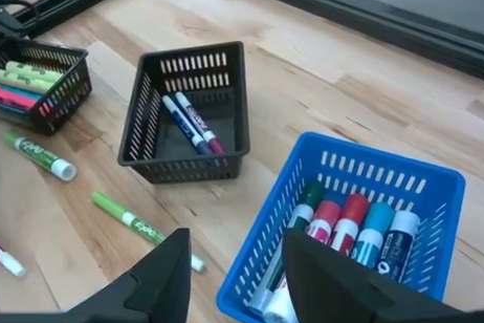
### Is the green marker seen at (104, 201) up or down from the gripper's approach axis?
Down

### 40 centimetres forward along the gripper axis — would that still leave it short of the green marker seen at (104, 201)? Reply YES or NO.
NO

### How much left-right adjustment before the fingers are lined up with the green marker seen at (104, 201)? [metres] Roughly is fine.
Left by 0.11 metres

